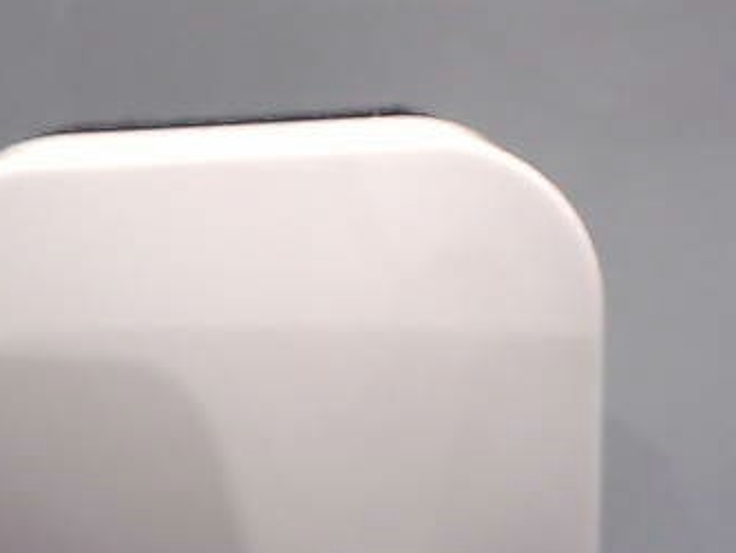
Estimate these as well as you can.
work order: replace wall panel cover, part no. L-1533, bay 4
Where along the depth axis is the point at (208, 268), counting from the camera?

76 mm

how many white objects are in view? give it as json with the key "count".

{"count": 1}

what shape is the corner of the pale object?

smoothly rounded

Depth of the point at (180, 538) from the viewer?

82 mm

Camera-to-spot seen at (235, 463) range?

80 mm

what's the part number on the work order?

the part number is L-1533.

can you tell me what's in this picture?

it's a blurry close-up of a smooth white object with a shadow across its lower part, in front of a plain grey background.

